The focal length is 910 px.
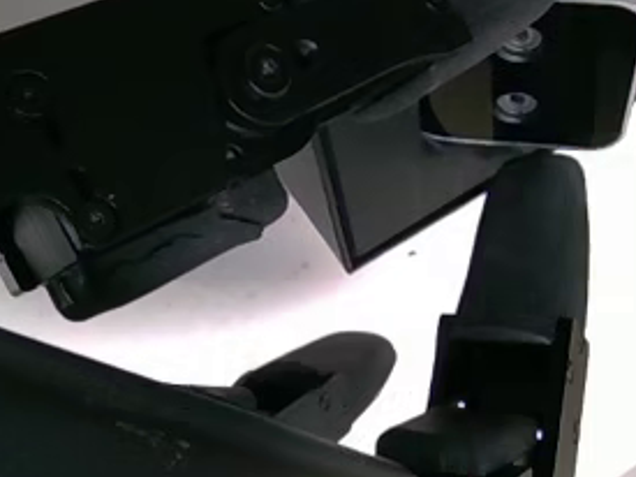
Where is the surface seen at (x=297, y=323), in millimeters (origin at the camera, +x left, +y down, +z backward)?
(6, 24, -264)

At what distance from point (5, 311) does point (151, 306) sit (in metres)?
0.038

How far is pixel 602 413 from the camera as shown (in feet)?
1.732

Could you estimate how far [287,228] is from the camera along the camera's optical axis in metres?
0.228

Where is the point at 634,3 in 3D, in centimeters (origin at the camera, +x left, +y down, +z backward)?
(-5.0, -3.7, -14.1)

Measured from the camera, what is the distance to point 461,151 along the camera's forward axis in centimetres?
17.0

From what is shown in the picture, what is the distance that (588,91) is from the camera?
15.0 centimetres

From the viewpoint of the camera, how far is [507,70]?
15.0cm

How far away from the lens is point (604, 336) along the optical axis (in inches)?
16.67

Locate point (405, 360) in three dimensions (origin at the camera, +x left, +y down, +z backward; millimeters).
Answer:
(-31, 43, -320)

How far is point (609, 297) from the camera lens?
0.389 m

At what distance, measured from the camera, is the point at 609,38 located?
145 millimetres

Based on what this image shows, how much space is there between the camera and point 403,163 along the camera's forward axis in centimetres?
16.5
